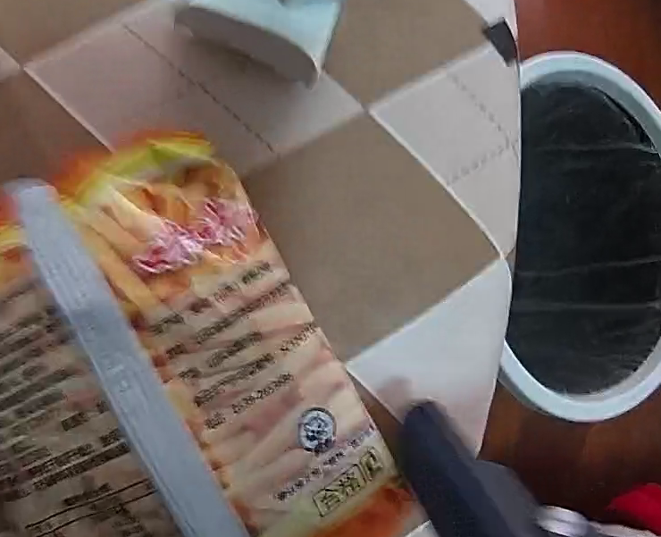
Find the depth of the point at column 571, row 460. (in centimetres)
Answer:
about 65.3 centimetres
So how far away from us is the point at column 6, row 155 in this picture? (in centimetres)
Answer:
about 10.7 centimetres
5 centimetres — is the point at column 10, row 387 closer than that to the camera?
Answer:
no
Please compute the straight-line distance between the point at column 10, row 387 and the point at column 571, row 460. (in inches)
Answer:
about 28.4 inches
